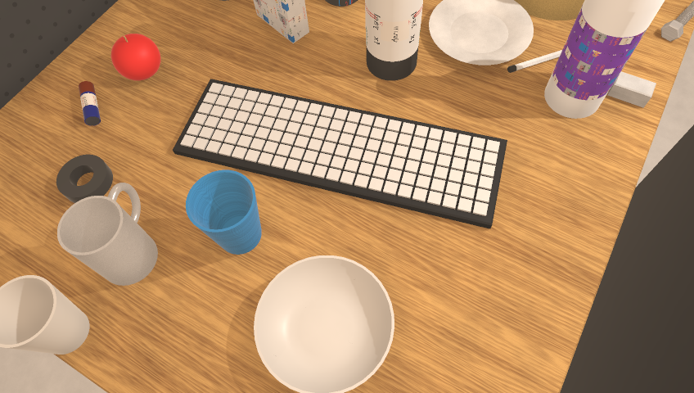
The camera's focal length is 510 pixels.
| depth of pixel [282, 11] | 29 in |
| pixel [439, 74] distance from lens | 30 in |
| pixel [439, 74]–the keyboard seen at [347, 151] distance | 8 in |
| range the mug seen at [97, 229] to the battery seen at [89, 103] | 9 in |
| camera depth of pixel [447, 32] | 31 in |
| depth of the keyboard seen at [347, 151] | 27 in |
| the mug seen at [97, 229] depth value | 24 in |
| distance camera to the battery seen at [89, 103] | 29 in |
